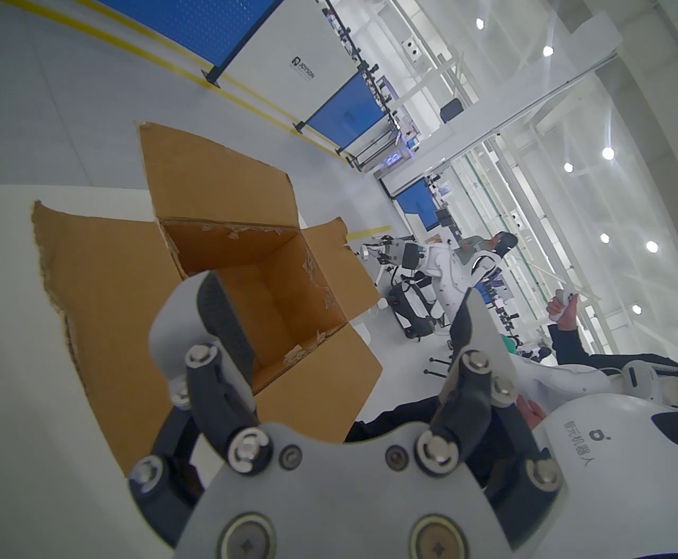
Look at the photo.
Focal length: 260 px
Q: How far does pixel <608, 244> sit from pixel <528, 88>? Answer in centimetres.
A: 382.2 cm.
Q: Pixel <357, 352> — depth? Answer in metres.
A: 0.491 m.
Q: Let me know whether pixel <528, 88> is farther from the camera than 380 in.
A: No.
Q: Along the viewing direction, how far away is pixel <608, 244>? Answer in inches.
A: 205.4 in.
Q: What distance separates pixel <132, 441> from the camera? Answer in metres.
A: 0.200 m.
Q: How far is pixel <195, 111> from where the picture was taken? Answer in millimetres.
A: 1803 mm.
